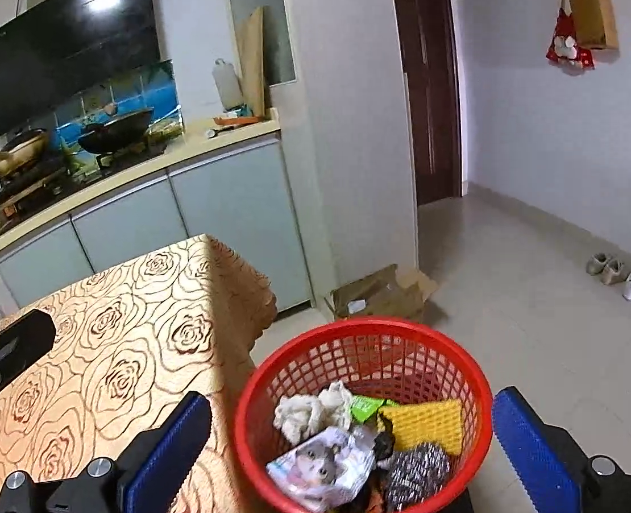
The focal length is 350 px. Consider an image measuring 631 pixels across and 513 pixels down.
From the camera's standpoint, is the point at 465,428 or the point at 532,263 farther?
the point at 532,263

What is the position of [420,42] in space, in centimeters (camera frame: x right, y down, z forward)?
(58.4, -131.2, 176.4)

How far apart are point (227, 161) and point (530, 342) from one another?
1.23 metres

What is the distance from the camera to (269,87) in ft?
3.52

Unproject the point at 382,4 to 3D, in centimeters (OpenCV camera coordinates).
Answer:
(16.4, -72.1, 79.1)

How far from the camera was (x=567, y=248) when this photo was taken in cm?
153.0

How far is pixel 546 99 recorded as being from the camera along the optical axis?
1450 mm

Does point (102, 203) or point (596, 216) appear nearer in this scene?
point (102, 203)

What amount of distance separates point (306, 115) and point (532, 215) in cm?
162.8

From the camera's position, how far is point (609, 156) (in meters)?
1.22

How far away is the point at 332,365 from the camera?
0.35 metres

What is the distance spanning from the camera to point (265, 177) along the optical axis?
1.17 m

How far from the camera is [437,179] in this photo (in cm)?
221.1

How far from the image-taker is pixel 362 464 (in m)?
0.24

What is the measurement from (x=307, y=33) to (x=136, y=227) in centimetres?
77.6

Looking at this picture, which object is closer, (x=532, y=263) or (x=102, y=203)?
(x=102, y=203)

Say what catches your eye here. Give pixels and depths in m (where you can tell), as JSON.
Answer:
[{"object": "steel scourer", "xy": [417, 472], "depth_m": 0.221}, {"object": "red mesh basket", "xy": [411, 333]}, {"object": "yellow sponge", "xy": [428, 424], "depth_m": 0.266}, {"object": "printed wrapper", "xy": [323, 470], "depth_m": 0.229}, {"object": "white crumpled rag", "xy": [312, 410], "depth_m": 0.296}, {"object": "green packet", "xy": [363, 407], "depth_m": 0.317}]

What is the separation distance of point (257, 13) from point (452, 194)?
182.2 centimetres
